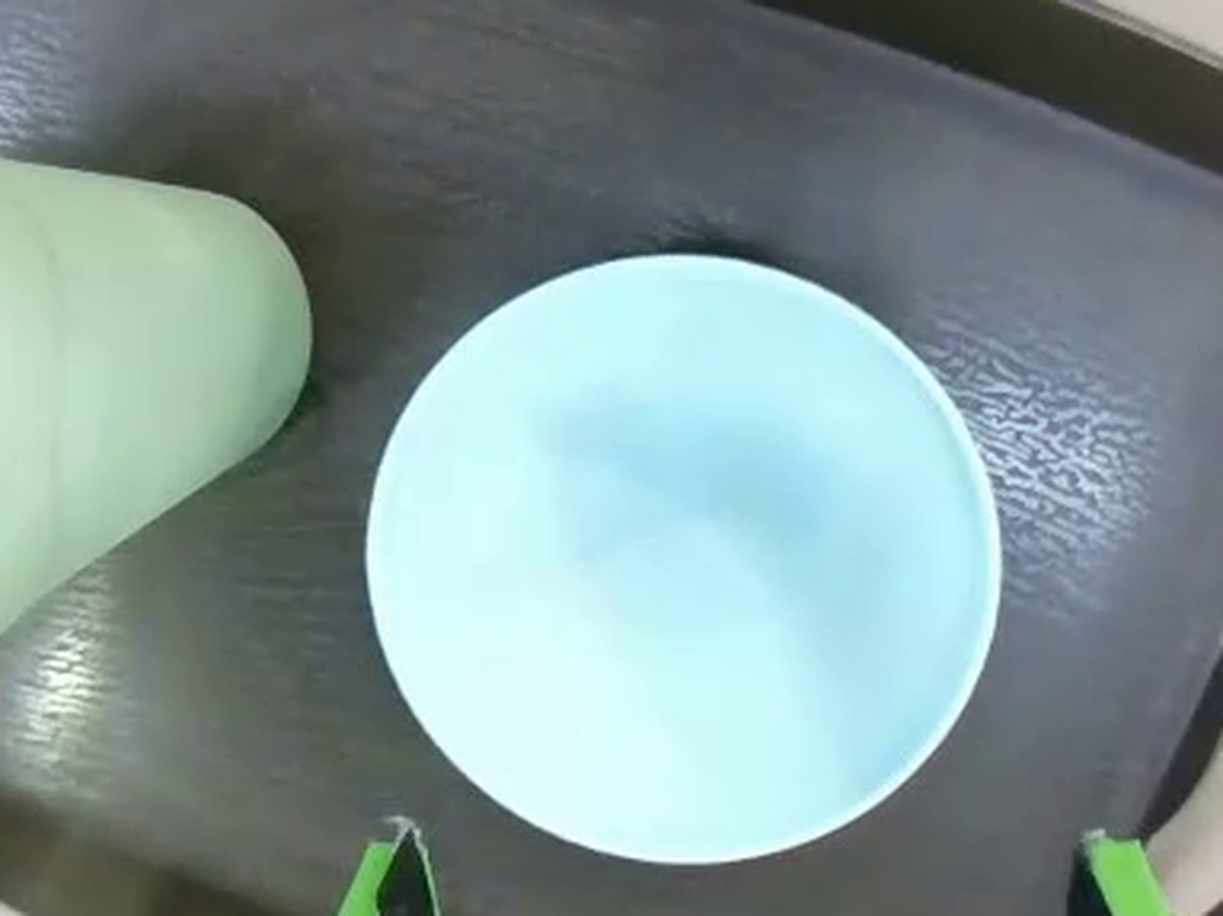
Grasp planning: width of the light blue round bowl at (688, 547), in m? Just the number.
0.113
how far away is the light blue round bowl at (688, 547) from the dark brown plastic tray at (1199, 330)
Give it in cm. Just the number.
12.6
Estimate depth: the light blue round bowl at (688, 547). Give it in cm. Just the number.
21.3
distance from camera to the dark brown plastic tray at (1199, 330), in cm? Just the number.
24.2
